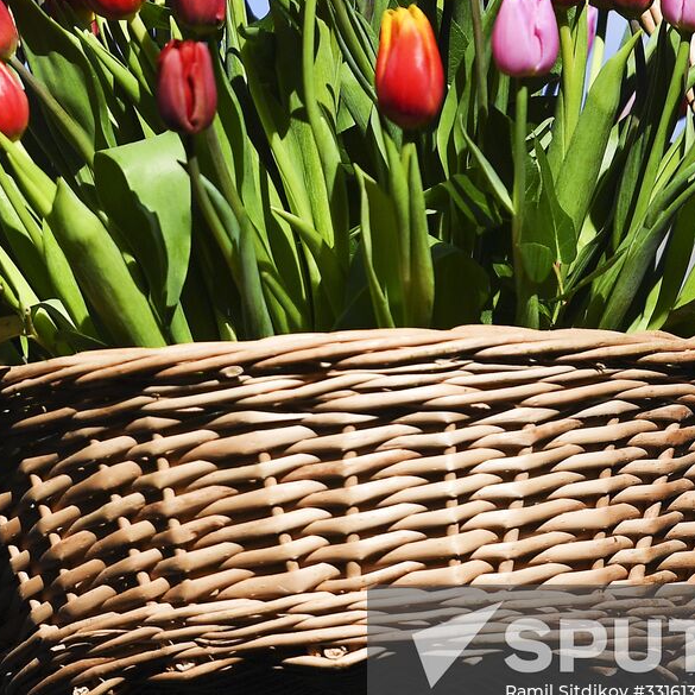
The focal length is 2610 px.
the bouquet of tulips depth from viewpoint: 1.32 m
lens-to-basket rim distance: 1.21 m
